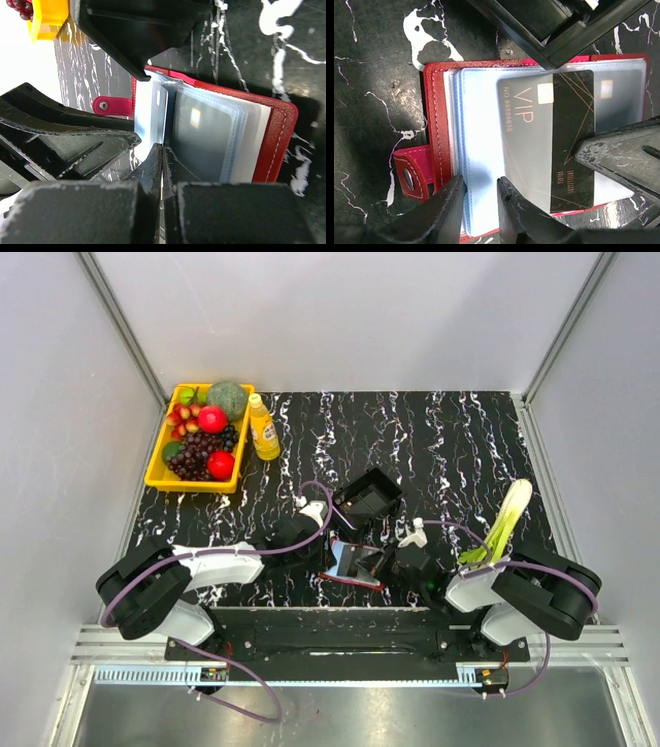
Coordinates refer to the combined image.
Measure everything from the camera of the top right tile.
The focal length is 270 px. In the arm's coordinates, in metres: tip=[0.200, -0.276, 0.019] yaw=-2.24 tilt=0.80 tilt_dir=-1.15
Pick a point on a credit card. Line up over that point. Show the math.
Credit card: at (533, 142)
Going straight down, the gripper lands at: (479, 182)
Offset right in the image: about 0.032 m
Offset up in the image: about 0.021 m
Image right, in the arm's axes = (cos(yaw), sin(yaw)) = (cos(-2.24), sin(-2.24)) = (-0.620, -0.784)
Image up, in the arm's axes = (-sin(yaw), cos(yaw)) = (0.784, -0.620)
Move = offset right * image right + offset up * image up = 0.032 * (-0.620, -0.784) + 0.021 * (0.784, -0.620) = (-0.003, -0.038) m
Target = tip + move = (0.200, -0.276) + (-0.003, -0.038) = (0.197, -0.314) m
Distance to move = sqrt((-0.003)^2 + (-0.038)^2) = 0.038 m
Lined up before moving (within 0.02 m)? 0.038 >= 0.02, so no
